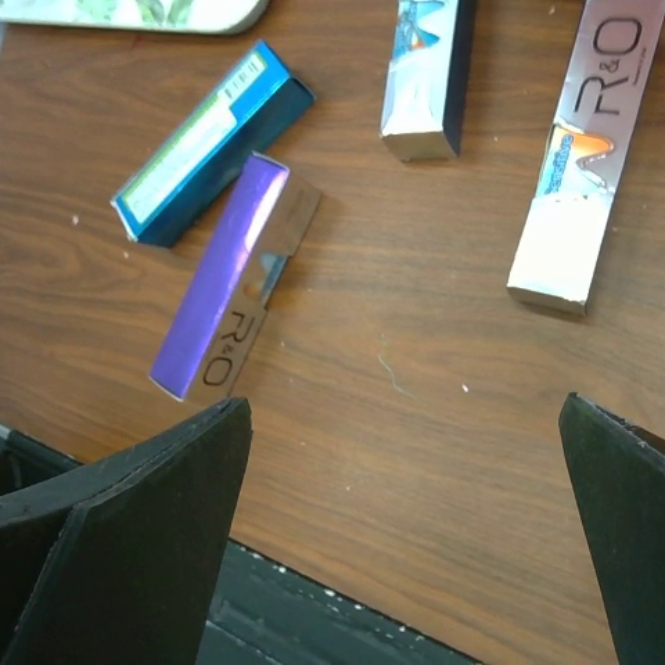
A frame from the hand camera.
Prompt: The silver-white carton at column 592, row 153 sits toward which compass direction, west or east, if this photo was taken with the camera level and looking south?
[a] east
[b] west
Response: [b]

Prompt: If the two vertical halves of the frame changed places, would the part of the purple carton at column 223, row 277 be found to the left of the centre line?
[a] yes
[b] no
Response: [b]

